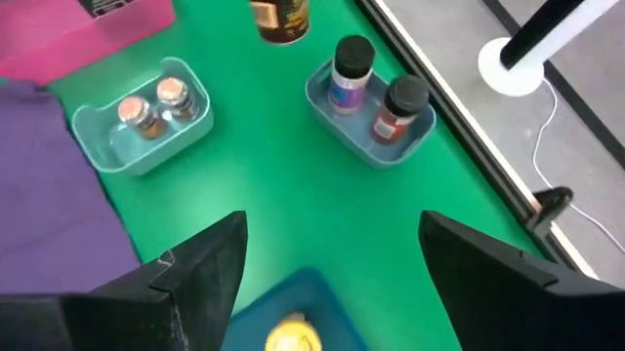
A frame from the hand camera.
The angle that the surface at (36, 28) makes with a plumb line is 89 degrees.
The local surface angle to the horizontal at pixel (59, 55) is 85 degrees.
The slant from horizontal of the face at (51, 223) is 1 degree.
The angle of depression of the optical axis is 75 degrees.
